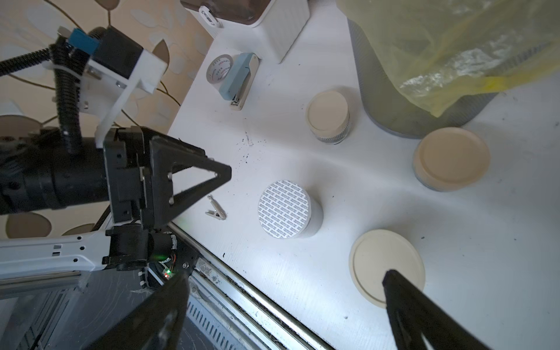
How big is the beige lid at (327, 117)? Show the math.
True size: about 8.3 cm
Opposite edges: (323, 92), (331, 137)
Size in pixels = sqrt((331 - 323)^2 + (137 - 92)^2) = 46 px
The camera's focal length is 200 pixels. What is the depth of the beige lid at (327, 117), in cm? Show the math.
Distance = focal length * true size / size in pixels = 200 * 8.3 / 46 = 36.1 cm
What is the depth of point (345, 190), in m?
0.386
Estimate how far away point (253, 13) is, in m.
0.430
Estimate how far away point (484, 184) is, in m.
0.309
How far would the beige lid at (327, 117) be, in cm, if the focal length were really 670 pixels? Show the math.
Distance = focal length * true size / size in pixels = 670 * 8.3 / 46 = 120.9 cm
